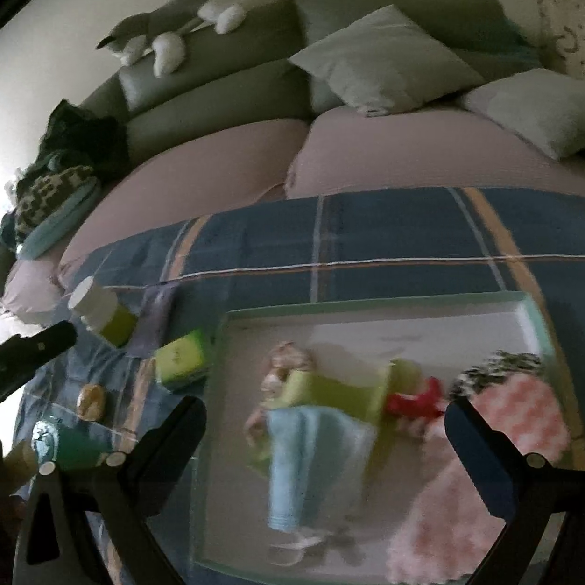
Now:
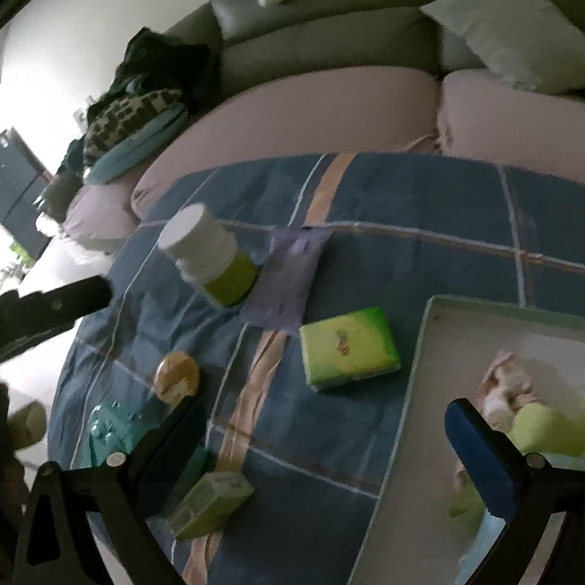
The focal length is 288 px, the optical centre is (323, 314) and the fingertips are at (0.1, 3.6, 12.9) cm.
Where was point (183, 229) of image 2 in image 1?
[81, 295]
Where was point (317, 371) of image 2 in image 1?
[162, 377]
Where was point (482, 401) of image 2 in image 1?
[264, 378]
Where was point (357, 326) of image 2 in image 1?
[186, 343]
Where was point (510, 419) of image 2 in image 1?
[280, 388]
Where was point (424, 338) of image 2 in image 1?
[223, 343]
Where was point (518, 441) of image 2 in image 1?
[283, 402]
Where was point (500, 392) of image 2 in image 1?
[275, 370]
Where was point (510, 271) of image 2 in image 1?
[307, 280]
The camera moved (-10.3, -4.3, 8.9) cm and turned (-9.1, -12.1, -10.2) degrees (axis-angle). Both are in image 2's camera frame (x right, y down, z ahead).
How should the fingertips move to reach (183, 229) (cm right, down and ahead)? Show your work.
In image 1: (81, 295)
Lens distortion: too large to triangulate
Depth by eye ~ 20.0 cm
Right of the camera ~ -11.0 cm
Down from the camera ~ -6.7 cm
From the fingertips = (right, down, depth) - fingertips = (-11.0, -6.7, 20.0) - (0.1, 3.6, 12.9) = (-11.1, -10.3, 7.1) cm
Is that point where the fingertips would close? no
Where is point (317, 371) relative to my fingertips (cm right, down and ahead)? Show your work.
In image 1: (162, 377)
Lens distortion: too large to triangulate
Depth by eye ~ 19.3 cm
Right of the camera = (x - centre x) * depth / focal length = (317 - 323) * 19.3 / 288 = -0.4 cm
Down from the camera = (y - centre y) * depth / focal length = (371 - 314) * 19.3 / 288 = 3.8 cm
From the fingertips = (right, down, depth) - fingertips = (-0.4, 3.8, 19.3) - (0.1, 3.6, 12.9) = (-0.5, 0.2, 6.4) cm
Is that point where the fingertips would close? no
